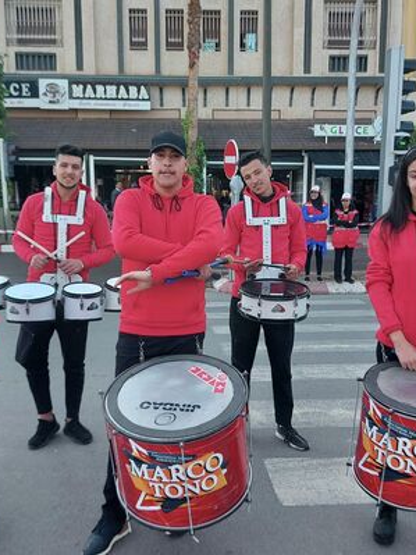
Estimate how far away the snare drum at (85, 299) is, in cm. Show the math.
Edge pixels: (61, 297), (104, 297)
True size: about 29.4 cm
Size in the image = 104 - 61 = 43 px
Focal length: about 570 px
Distance from the camera = focal length * true size / size in the image = 570 * 29.4 / 43 = 389.7 cm
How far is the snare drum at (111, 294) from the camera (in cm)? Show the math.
Edge pixels: (111, 277), (112, 312)
True size: about 24.6 cm
Size in the image = sqrt((112 - 111)^2 + (312 - 277)^2) = 35 px
Distance from the camera = focal length * true size / size in the image = 570 * 24.6 / 35 = 400.6 cm
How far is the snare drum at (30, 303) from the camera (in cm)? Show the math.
Edge pixels: (4, 302), (56, 302)
True size: about 34.4 cm
Size in the image = 56 - 4 = 52 px
Distance from the camera = focal length * true size / size in the image = 570 * 34.4 / 52 = 377.1 cm
